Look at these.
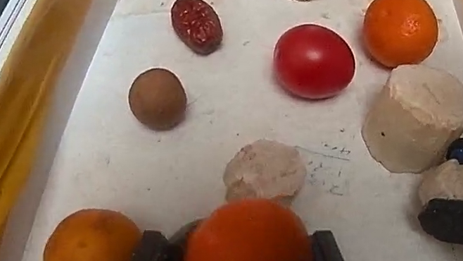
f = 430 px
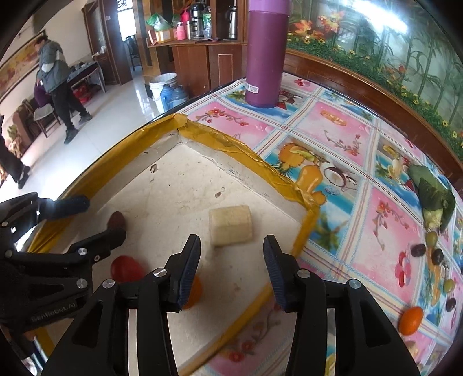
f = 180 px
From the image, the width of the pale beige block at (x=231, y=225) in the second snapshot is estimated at 3.3 centimetres.
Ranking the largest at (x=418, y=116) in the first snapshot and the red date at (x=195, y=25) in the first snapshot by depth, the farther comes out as the red date.
